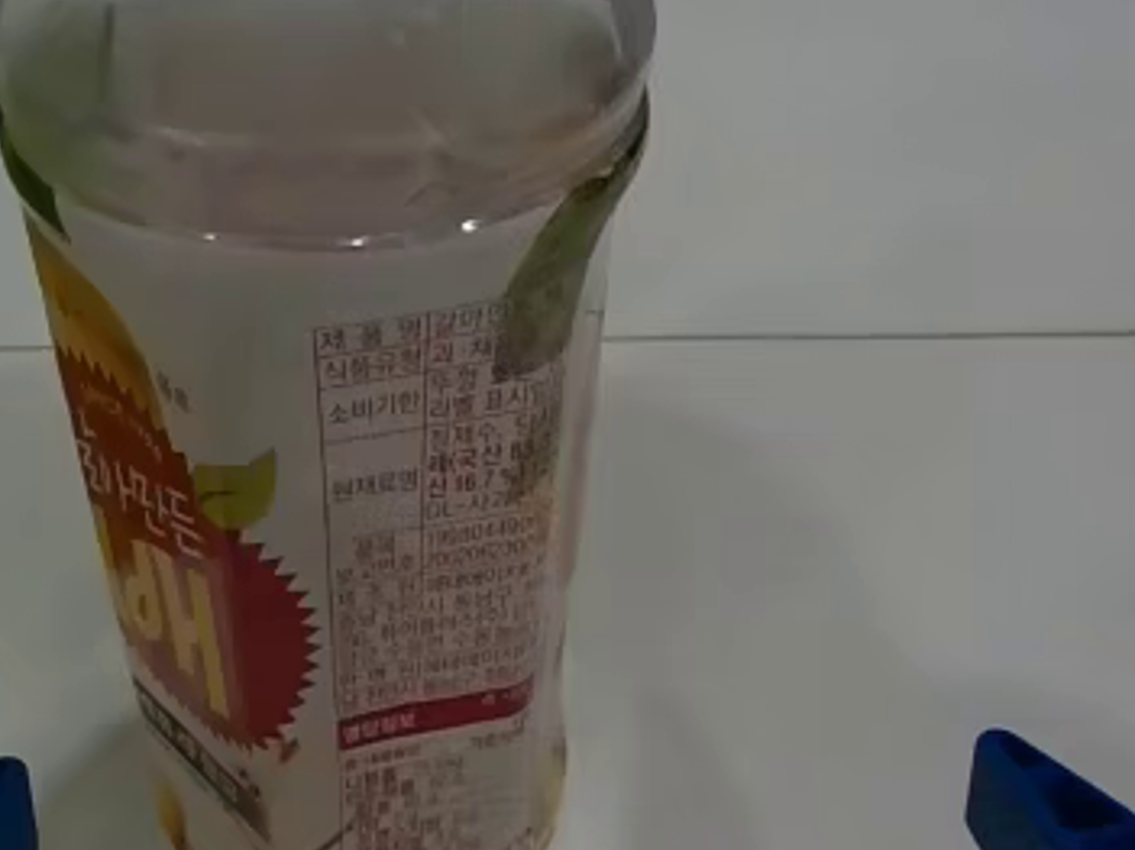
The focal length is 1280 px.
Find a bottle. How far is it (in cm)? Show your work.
Position in the image: (315, 256)
Endpoints: (11, 180), (632, 180)
Apparent size = 632 - 11 = 621 px
Physical size ≈ 5.9 cm
Depth = focal length * physical size / apparent size = 1280 * 5.9 / 621 = 12.2 cm
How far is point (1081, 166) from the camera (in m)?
0.423
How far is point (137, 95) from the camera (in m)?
0.105
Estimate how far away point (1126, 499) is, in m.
0.297
